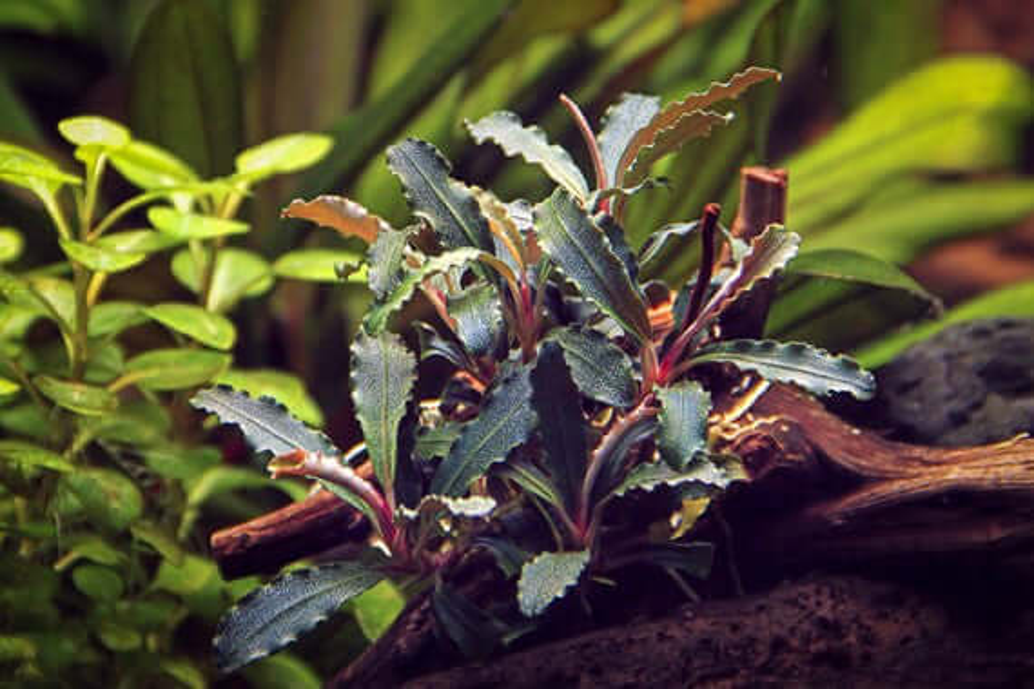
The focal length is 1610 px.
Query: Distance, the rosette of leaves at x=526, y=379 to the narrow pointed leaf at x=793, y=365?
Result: Approx. 4.7cm
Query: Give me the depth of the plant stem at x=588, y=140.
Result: Approx. 30.1cm
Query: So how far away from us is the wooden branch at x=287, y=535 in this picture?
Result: Approx. 30.5cm
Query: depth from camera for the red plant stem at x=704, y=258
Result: Approx. 28.3cm
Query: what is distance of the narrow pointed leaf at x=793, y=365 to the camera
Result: Approx. 28.0cm
